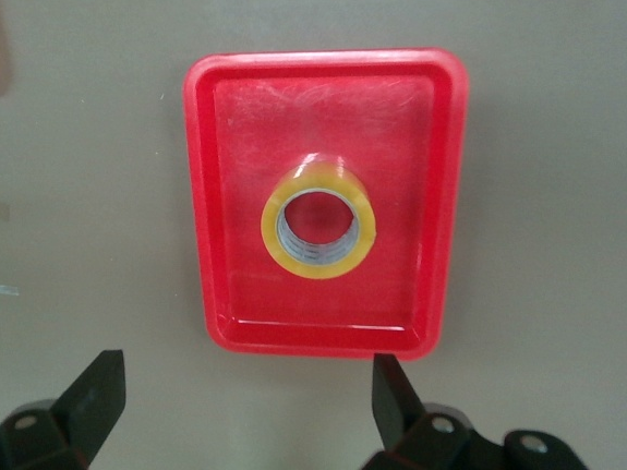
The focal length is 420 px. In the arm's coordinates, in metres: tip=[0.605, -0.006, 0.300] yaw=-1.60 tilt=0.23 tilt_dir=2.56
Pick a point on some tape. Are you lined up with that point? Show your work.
Tape: at (303, 257)
Spot straight below the gripper: (298, 192)
Error right in the image ≈ 0.004 m
Error up in the image ≈ -0.075 m
Image right, in the arm's axes = (cos(yaw), sin(yaw)) = (cos(-1.60), sin(-1.60)) = (-0.029, -1.000)
Image up, in the arm's axes = (-sin(yaw), cos(yaw)) = (1.000, -0.029)
Move = error right × image right + error up × image up = 0.004 × (-0.029, -1.000) + (-0.075) × (1.000, -0.029) = (-0.075, -0.002) m
Target = tip + move = (0.605, -0.006) + (-0.075, -0.002) = (0.530, -0.008) m
Length of the move = √((-0.075)² + (-0.002)²) = 0.075 m
Lined up (within 0.02 m)? 0.075 ≥ 0.02, so no
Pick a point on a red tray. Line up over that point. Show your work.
Red tray: at (381, 112)
Spot straight below the gripper: (298, 192)
Error right in the image ≈ 0.078 m
Error up in the image ≈ 0.070 m
Image right, in the arm's axes = (cos(yaw), sin(yaw)) = (cos(-1.60), sin(-1.60)) = (-0.029, -1.000)
Image up, in the arm's axes = (-sin(yaw), cos(yaw)) = (1.000, -0.029)
Move = error right × image right + error up × image up = 0.078 × (-0.029, -1.000) + 0.070 × (1.000, -0.029) = (0.068, -0.080) m
Target = tip + move = (0.605, -0.006) + (0.068, -0.080) = (0.673, -0.086) m
Length of the move = √(0.068² + (-0.080)²) = 0.105 m
Already lined up (within 0.02 m)? 0.105 ≥ 0.02, so no
